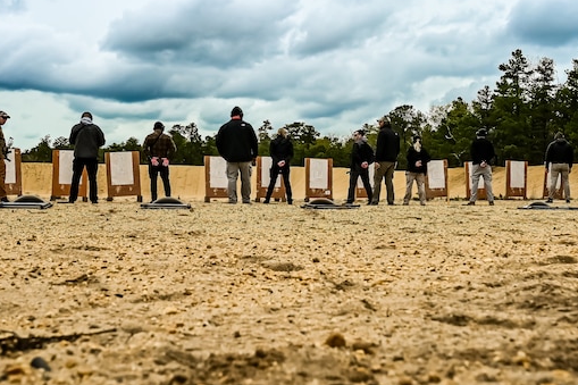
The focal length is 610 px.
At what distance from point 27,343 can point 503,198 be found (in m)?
26.5

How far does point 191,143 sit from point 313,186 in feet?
174

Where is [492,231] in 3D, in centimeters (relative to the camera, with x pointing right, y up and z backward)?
(270, -52, -808)

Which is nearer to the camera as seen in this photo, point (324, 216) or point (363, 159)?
point (324, 216)

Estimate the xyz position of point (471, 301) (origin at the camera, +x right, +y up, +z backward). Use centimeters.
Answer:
(120, -72, -396)

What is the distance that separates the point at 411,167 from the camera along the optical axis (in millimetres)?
16495

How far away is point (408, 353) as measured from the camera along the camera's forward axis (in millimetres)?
2932

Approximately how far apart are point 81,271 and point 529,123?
49508 millimetres

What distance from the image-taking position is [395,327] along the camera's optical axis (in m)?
3.38

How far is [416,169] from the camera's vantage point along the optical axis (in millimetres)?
16443

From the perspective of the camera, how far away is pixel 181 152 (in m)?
70.5

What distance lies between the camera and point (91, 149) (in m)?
13.5

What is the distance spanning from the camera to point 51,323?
3439 mm

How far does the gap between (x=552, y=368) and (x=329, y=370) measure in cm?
100

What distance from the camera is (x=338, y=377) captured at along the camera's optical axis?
8.63 feet

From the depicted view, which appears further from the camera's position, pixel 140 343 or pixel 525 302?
pixel 525 302

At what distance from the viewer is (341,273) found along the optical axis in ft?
16.3

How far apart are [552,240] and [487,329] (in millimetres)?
4157

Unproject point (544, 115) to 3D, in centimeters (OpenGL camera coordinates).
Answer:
(2031, 609, -4891)

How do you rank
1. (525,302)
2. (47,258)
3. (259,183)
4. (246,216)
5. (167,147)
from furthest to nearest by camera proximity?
(259,183) > (167,147) > (246,216) > (47,258) > (525,302)

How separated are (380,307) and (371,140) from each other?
236 feet

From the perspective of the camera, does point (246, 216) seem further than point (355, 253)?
Yes

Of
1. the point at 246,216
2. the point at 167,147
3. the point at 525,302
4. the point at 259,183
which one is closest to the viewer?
the point at 525,302
